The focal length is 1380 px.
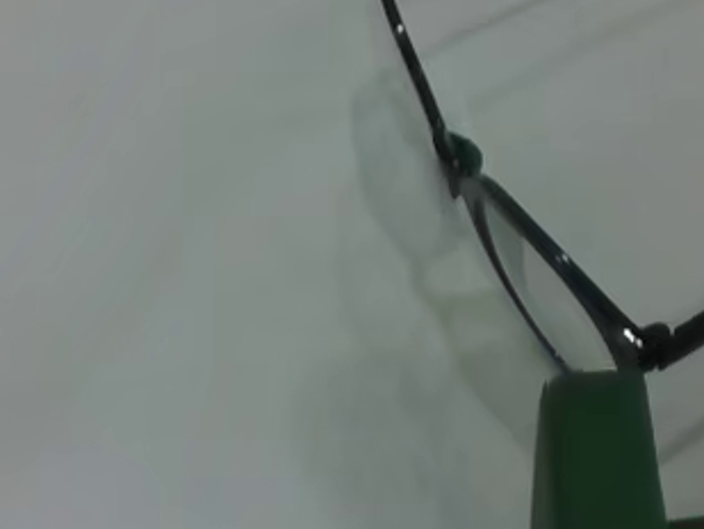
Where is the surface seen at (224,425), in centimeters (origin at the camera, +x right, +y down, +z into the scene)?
(-3.1, 3.9, 33.4)

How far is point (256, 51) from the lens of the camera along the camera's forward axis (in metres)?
0.41

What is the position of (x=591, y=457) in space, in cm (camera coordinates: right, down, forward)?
(3.7, 3.0, 21.4)

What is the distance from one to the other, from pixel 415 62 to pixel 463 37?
0.58 inches

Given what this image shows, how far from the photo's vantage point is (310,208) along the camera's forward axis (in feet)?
1.20

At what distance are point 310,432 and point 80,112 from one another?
0.455 feet

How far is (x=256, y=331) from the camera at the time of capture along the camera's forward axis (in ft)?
1.14

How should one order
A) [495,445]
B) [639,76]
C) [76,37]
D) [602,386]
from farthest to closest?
1. [76,37]
2. [639,76]
3. [495,445]
4. [602,386]

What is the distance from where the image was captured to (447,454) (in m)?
0.31

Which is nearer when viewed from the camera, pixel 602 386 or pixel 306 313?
pixel 602 386

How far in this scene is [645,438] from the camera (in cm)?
21.8

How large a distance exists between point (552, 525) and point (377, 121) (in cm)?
18.5

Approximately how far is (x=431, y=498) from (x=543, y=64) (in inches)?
4.99

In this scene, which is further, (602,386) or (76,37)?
(76,37)

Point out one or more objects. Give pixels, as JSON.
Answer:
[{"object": "black glasses", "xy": [463, 172]}]

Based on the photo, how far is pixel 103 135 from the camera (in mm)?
403

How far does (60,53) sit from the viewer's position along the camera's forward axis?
428 millimetres

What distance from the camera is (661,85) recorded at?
0.36m
